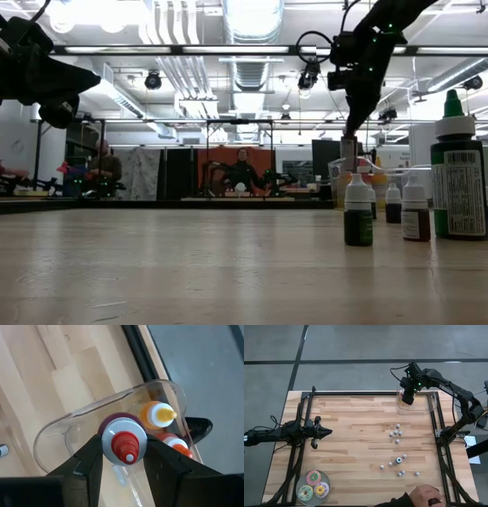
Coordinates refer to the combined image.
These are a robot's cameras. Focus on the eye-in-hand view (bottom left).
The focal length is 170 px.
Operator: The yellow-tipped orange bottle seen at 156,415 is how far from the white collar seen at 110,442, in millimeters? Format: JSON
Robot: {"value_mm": 98}
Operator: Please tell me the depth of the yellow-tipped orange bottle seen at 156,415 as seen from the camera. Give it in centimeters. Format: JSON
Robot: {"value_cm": 18.0}
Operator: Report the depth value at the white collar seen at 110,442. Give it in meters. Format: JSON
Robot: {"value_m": 0.094}
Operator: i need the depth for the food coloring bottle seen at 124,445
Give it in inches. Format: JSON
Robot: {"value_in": 3.4}
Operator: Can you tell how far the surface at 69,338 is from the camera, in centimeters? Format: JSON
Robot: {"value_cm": 26.3}
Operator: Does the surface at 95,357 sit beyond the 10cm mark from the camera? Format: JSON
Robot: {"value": true}
